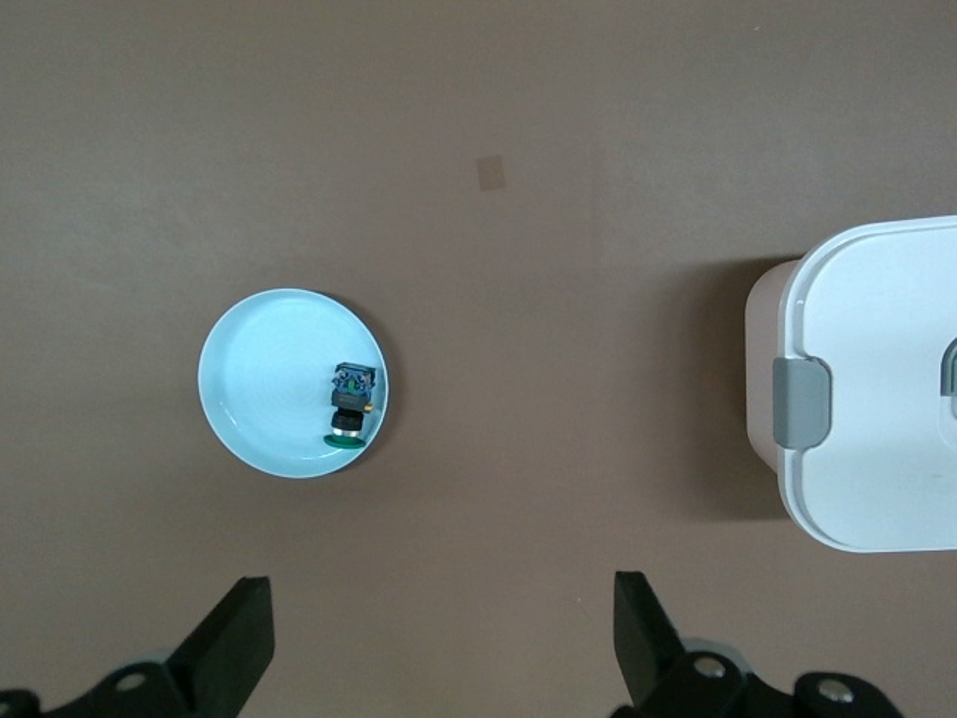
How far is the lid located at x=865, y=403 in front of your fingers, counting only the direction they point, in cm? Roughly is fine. 24
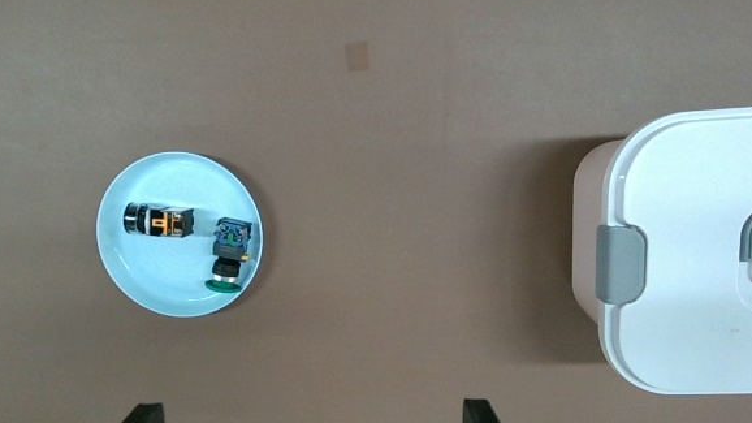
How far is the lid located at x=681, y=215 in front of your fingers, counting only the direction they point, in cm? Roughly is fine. 24
